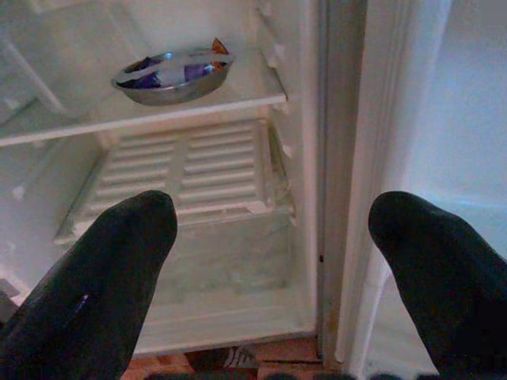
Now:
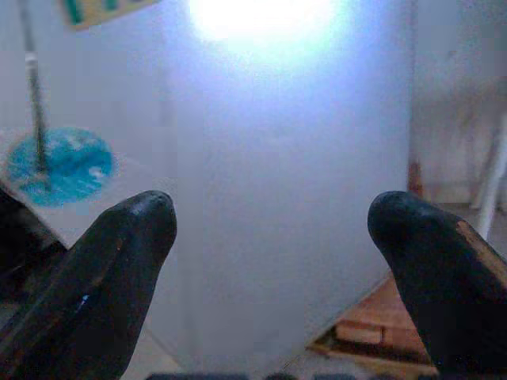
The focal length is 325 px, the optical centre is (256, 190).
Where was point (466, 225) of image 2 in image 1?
on the gripper
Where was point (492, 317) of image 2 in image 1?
on the gripper
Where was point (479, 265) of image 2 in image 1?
on the gripper
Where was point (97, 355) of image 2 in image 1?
on the gripper
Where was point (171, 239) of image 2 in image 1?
on the gripper
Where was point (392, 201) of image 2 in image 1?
on the gripper
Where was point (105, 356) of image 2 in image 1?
on the gripper
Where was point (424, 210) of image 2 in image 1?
on the gripper
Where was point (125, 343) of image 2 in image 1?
on the gripper
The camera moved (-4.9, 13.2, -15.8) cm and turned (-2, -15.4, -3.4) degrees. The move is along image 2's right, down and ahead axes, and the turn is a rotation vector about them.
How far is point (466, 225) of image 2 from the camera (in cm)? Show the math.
In image 1: it moves with the camera, so can't triangulate
Depth ≈ 7.7 cm
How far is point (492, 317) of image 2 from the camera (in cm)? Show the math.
In image 1: it moves with the camera, so can't triangulate
Depth ≈ 5.9 cm
